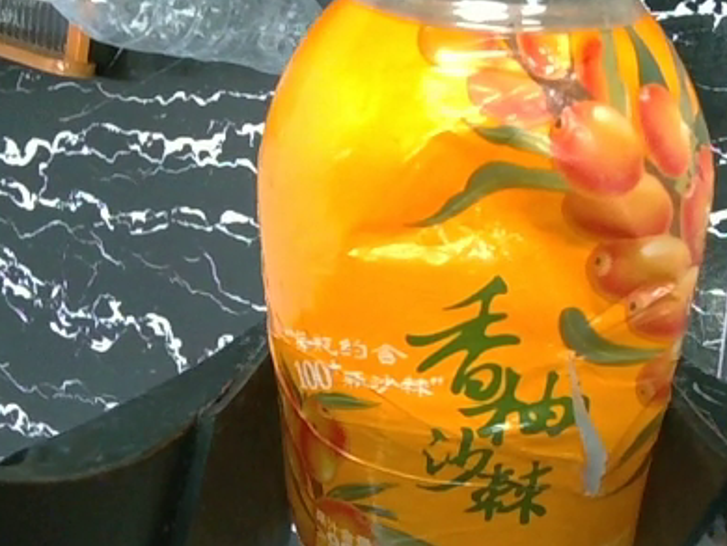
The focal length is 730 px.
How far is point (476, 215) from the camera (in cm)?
7.9
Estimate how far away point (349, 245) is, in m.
0.08
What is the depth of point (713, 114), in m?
0.41
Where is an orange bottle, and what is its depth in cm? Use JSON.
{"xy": [485, 157], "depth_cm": 7.7}
